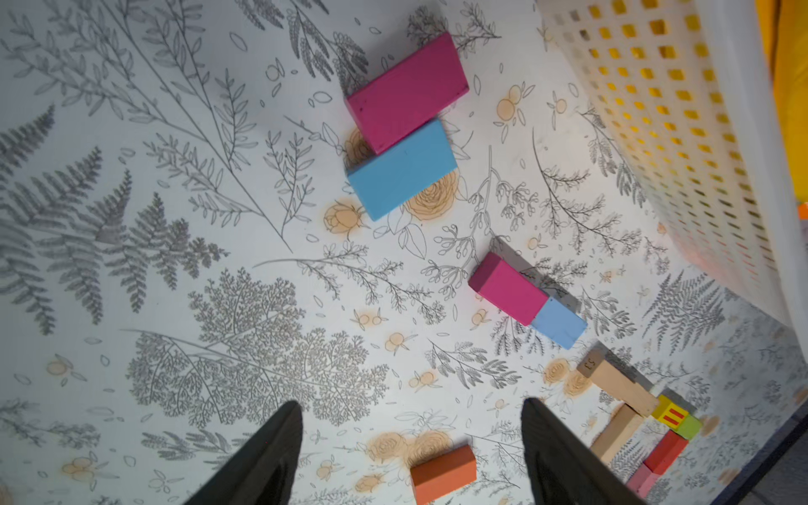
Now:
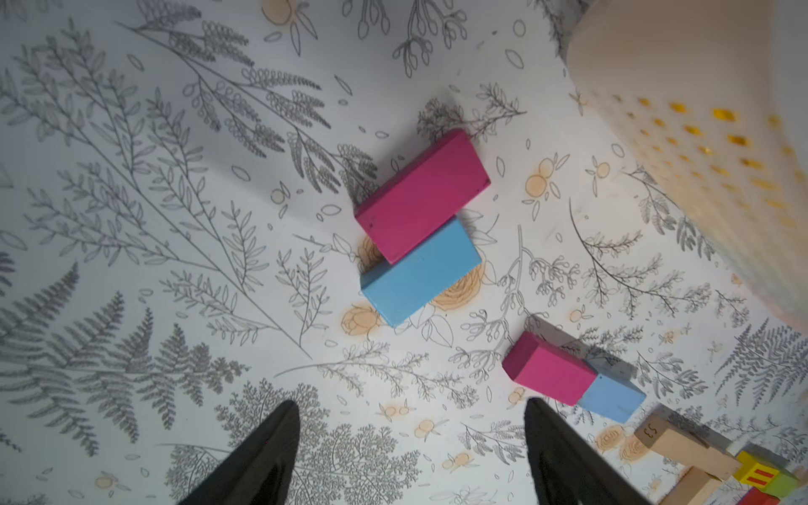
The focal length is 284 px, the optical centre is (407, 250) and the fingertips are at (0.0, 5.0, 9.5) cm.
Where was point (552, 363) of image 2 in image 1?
[511, 281]
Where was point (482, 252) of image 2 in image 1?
[457, 164]
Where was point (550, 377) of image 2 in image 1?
[509, 296]
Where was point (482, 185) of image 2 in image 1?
[462, 89]
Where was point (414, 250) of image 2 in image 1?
[399, 143]
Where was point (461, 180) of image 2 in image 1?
[444, 81]
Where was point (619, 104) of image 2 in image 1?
[575, 23]
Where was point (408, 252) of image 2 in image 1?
[393, 144]
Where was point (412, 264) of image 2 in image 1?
[396, 157]
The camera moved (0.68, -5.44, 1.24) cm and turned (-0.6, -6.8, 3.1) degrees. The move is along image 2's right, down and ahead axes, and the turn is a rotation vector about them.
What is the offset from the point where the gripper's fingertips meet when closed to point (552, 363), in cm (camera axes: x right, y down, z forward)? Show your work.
Match in image 1: (511, 281)
Lens distortion: small
Without the rotation = (511, 281) rotated by (0.6, 6.8, -3.1) degrees = (553, 273)
Shift in y = 273 - 363 = -90 px
Pixels from centre = 273 - 250 = 23 px
Depth = (focal length * move down - pixels from centre * move ahead) / shift = (284 * (-5.44) - 23 * 1.24) / (-90) = (-1544.96 - 28.52) / (-90) = -1573.48 / (-90) = 17.5 cm
Right of the camera ~ 8.9 cm
Down from the camera ~ 6.5 cm
Offset = (right, down, depth) - fingertips = (8.9, 6.5, 17.5) - (0.0, 5.0, 9.5) = (8.9, 1.5, 8.0) cm
Is that point where the fingertips would close? no
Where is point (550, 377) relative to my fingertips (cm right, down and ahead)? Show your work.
Match in image 1: (509, 296)
Lens distortion: small
Without the rotation = (509, 296) rotated by (0.6, 6.8, -3.1) degrees = (551, 288)
Shift in y = 288 - 377 = -89 px
Pixels from centre = 288 - 250 = 38 px
Depth = (focal length * move down - pixels from centre * move ahead) / shift = (284 * (-5.44) - 38 * 1.24) / (-89) = (-1544.96 - 47.12) / (-89) = -1592.08 / (-89) = 17.9 cm
Right of the camera ~ 9.0 cm
Down from the camera ~ 7.5 cm
Offset = (right, down, depth) - fingertips = (9.0, 7.5, 17.9) - (0.0, 5.0, 9.5) = (9.0, 2.5, 8.4) cm
Is that point where the fingertips would close? no
